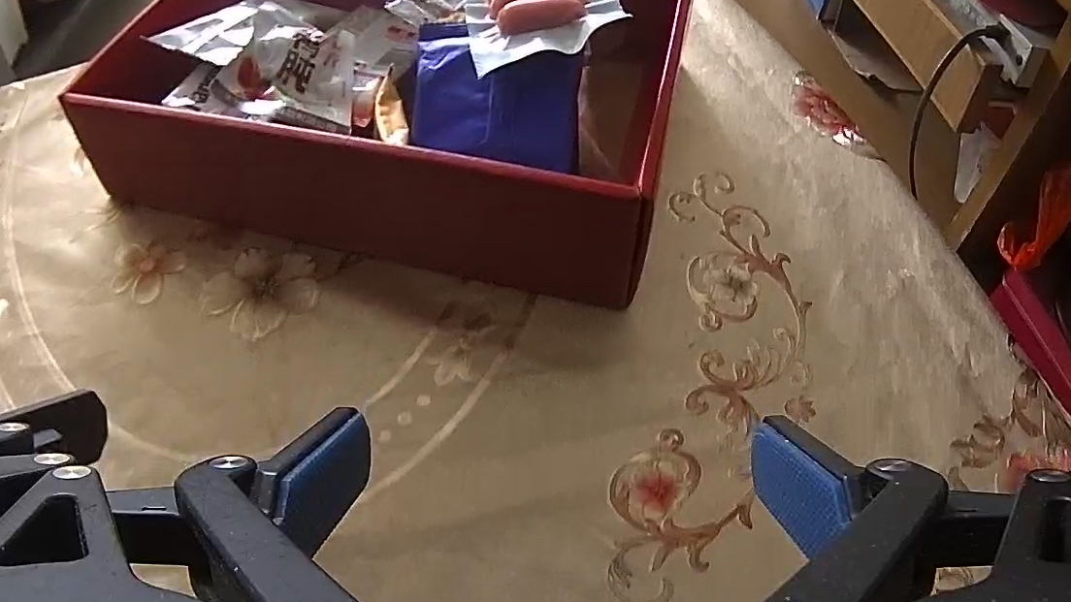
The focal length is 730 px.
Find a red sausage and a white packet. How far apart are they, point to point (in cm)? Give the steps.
Red sausage: at (536, 14), depth ≈ 28.8 cm
White packet: at (488, 48), depth ≈ 28.6 cm
Difference across the image ≈ 2.5 cm
Depth difference = 28.8 - 28.6 = 0.2 cm
Distance = √(difference across the image² + depth difference²) = √(2.5² + 0.2²) = 2.5 cm
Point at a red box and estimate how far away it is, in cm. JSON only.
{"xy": [568, 237], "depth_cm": 26.6}
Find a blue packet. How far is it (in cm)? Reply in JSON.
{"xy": [515, 113], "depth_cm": 28.6}
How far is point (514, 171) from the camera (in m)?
0.248
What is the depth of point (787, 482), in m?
0.110
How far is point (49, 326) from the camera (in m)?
0.276
